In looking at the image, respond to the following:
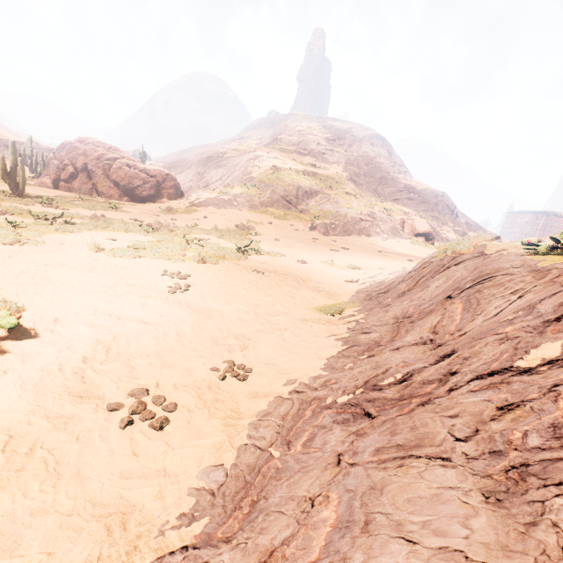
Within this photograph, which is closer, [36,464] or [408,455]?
[408,455]

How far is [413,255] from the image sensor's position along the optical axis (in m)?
24.9

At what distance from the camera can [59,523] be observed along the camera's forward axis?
1956 mm

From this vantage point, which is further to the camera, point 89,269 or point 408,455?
point 89,269

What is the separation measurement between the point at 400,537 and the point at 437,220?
55.4m

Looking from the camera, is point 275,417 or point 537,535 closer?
point 537,535

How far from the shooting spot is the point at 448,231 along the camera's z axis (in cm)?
4562

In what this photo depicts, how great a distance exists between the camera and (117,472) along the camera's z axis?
7.93 ft

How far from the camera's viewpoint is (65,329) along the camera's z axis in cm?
444

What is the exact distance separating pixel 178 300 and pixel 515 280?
5944 mm

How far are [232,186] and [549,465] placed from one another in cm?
3014

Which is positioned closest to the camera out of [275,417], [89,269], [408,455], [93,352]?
[408,455]

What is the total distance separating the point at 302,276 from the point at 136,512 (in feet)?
28.6

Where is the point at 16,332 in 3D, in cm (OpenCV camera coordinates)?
(-393, 75, 417)

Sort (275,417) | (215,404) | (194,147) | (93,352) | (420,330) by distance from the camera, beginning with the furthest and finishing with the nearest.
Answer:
(194,147)
(93,352)
(420,330)
(215,404)
(275,417)

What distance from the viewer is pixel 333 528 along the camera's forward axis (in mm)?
1452

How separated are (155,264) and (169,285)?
192 cm

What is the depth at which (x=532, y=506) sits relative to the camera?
1.17 metres

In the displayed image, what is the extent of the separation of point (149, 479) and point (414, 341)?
3.21 meters

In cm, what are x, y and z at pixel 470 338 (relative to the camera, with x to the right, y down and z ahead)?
(197, 59, 295)

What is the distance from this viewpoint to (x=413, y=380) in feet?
8.95

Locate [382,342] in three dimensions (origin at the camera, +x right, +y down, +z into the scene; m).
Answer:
(1.43, 0.87, 4.01)

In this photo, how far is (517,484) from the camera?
1.30m
